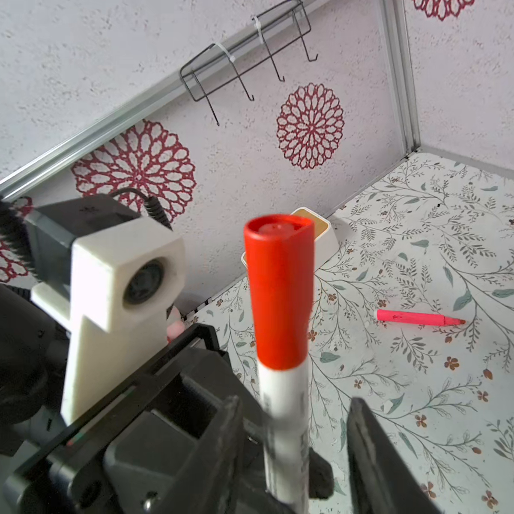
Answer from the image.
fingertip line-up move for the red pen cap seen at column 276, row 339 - Left 4mm, up 35mm
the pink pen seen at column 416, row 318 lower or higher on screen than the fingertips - Higher
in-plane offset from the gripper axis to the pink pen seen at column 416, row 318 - Right 180mm, down 184mm
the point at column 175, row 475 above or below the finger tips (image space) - Below
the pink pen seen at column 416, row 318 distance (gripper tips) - 371mm
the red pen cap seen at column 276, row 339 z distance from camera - 73mm
